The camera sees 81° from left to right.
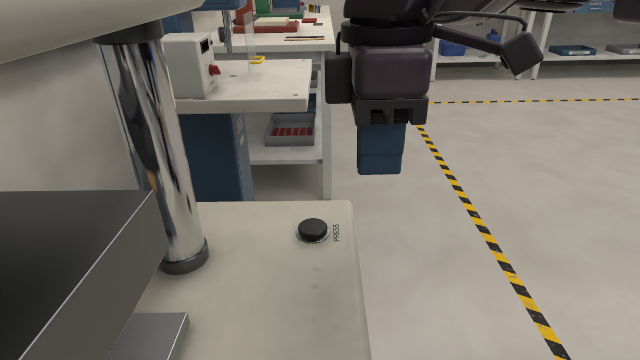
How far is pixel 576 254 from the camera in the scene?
1741 millimetres

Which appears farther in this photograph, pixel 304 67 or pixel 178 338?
pixel 304 67

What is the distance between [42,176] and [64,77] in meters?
0.287

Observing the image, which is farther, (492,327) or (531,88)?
(531,88)

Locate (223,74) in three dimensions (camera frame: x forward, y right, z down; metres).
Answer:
(1.246, -0.321, -0.351)

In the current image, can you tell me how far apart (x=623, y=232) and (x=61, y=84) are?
2.441 m

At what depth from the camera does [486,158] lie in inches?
103.90

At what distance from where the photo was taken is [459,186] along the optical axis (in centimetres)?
230.6

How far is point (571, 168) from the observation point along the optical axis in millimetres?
2483

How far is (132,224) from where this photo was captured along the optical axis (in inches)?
10.57

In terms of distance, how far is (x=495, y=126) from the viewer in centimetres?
316.9

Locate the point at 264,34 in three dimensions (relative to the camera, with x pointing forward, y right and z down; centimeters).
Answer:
(204.4, -30.3, -79.4)

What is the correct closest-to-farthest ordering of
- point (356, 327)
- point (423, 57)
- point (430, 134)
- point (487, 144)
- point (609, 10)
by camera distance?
point (423, 57), point (356, 327), point (487, 144), point (430, 134), point (609, 10)

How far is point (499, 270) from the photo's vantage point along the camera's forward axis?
1659 millimetres

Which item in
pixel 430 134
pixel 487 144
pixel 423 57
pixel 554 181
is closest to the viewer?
pixel 423 57

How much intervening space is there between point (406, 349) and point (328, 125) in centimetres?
111.9

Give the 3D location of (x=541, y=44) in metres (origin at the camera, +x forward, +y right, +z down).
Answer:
(4.249, 2.512, -1.537)

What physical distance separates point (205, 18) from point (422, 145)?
68.57 inches

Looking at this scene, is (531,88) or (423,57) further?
(531,88)

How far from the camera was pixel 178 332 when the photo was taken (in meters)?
0.352

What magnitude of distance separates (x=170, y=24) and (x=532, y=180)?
2.223m

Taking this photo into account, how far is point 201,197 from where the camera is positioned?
4.371 feet

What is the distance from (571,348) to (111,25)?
1.635m
